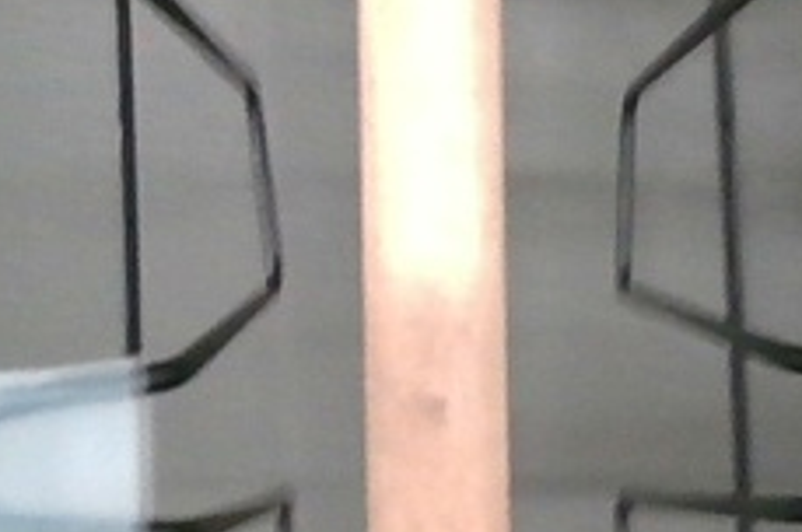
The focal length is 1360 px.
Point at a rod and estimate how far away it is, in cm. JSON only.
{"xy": [432, 96], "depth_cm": 13.2}
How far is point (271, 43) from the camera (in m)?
0.388
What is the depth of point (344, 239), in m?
0.393
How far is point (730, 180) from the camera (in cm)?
38.7
